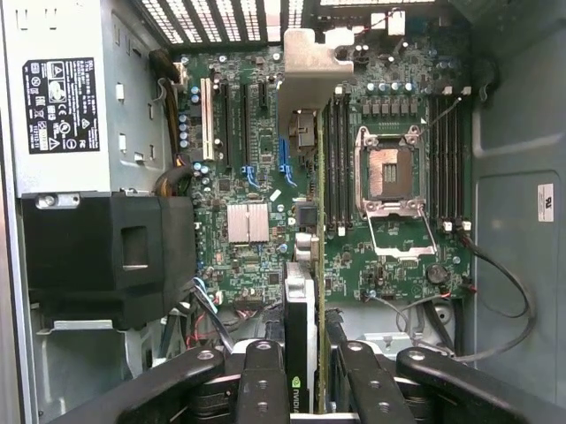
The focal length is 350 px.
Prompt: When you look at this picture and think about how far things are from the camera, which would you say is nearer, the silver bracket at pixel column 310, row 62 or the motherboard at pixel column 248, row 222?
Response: silver bracket

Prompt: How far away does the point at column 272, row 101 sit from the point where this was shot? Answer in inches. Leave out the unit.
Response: 15.0

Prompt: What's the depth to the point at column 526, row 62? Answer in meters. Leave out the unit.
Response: 0.298

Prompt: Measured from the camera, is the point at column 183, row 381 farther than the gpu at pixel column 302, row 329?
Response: Nope

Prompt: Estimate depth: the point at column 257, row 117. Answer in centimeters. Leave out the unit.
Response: 38.2

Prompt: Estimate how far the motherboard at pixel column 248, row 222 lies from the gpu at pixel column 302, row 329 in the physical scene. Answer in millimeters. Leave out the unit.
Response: 263

